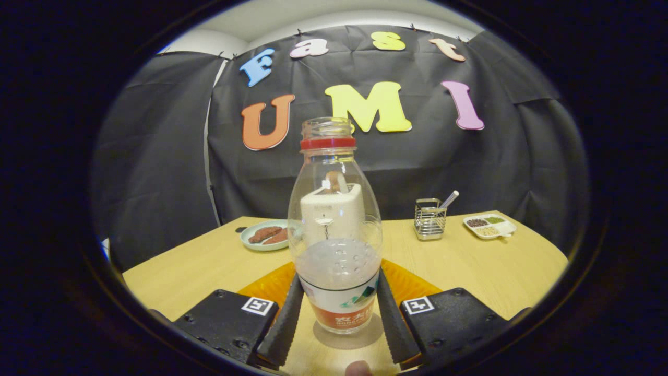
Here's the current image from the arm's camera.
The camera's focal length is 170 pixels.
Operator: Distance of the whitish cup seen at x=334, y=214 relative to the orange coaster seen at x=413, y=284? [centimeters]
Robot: about 7.7cm
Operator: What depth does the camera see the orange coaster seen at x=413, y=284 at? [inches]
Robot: about 3.6in
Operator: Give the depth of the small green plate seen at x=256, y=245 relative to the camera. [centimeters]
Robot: about 38.6cm
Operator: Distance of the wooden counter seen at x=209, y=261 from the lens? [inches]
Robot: about 12.5in
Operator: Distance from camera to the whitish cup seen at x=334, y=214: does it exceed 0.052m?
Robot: yes
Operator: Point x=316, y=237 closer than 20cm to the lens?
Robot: yes
